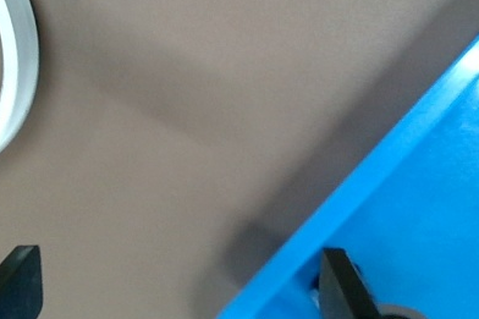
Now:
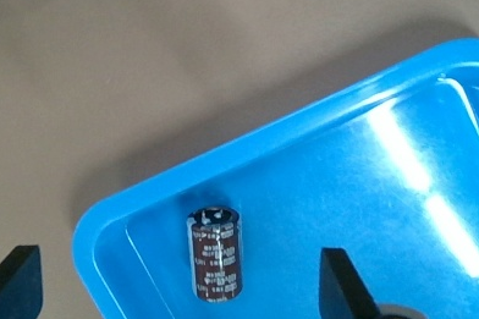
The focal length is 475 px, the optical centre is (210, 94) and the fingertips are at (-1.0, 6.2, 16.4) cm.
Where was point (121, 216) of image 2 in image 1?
[250, 315]
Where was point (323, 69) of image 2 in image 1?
[378, 89]
